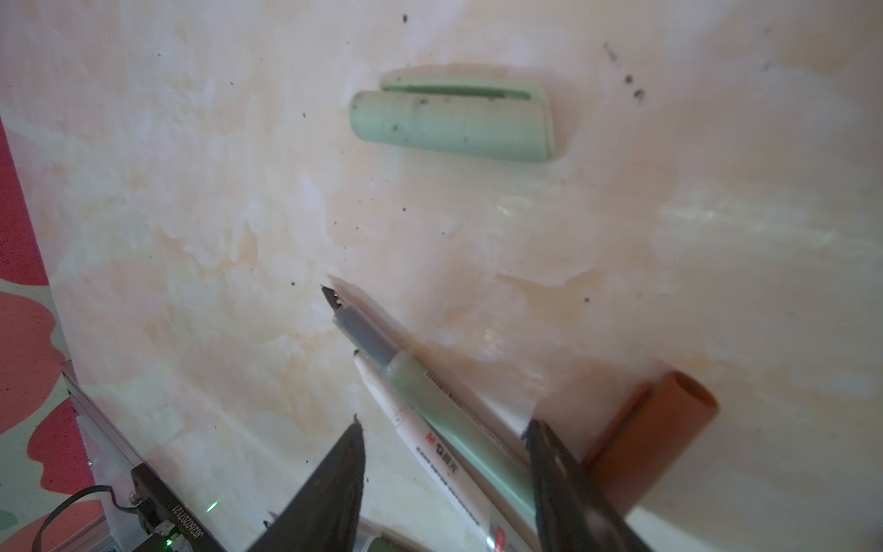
For a viewer looking at a mirror reflection of this photo, which item sits on the left-hand side, the pale green pen seen at (x=458, y=420) or the brown cap seen at (x=654, y=440)?

the brown cap

In the camera view, which side of the brown cap seen at (x=654, y=440), left or right, faces toward the gripper?

left

Suppose a leash fixed at the camera lets a toy go as far as the yellow-ended white pen seen at (x=420, y=430) at most. Could the toy get to the pale green cap seen at (x=449, y=120)?

yes

Trimming the image from the top edge downward, which of the pale green cap seen at (x=449, y=120) or the pale green pen seen at (x=458, y=420) stays visible longer?

the pale green pen

Applying a synthetic depth-of-field filter focused right near the lens, which would lose less detail, the yellow-ended white pen seen at (x=420, y=430) or the pale green cap seen at (x=449, y=120)?

the pale green cap

